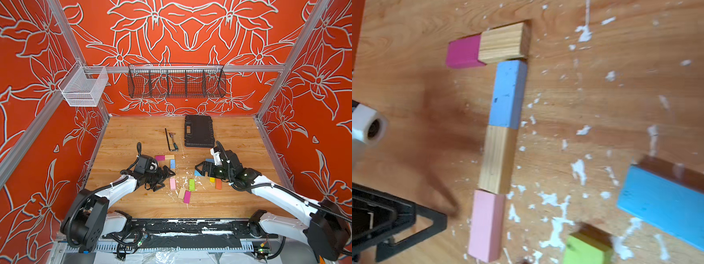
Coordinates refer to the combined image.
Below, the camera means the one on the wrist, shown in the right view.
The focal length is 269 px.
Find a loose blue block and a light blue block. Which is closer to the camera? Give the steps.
Loose blue block: pixel (675, 213), depth ≈ 16.0 cm
Light blue block: pixel (508, 94), depth ≈ 25.9 cm
Compare the depths: 16.0 < 25.9
Closer: loose blue block
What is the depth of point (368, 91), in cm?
52.5
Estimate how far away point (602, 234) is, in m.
0.20
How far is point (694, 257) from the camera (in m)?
0.16
